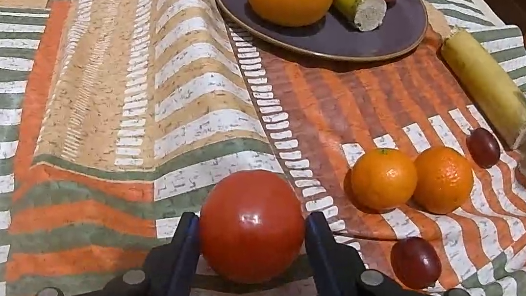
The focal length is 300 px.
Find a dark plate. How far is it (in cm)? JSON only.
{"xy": [382, 36], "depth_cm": 22.2}
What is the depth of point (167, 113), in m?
0.171
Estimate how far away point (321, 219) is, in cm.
10.7
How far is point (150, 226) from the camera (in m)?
0.143
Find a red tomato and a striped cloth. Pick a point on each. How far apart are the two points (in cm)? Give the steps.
Red tomato: at (252, 226), depth ≈ 10.3 cm
Striped cloth: at (107, 102), depth ≈ 18.3 cm
Gap across the image ≈ 11.2 cm
Depth gap = 18.3 - 10.3 = 8.0 cm
Total distance = √(gap across the image² + depth gap²) = √(11.2² + 8.0²) = 13.8 cm
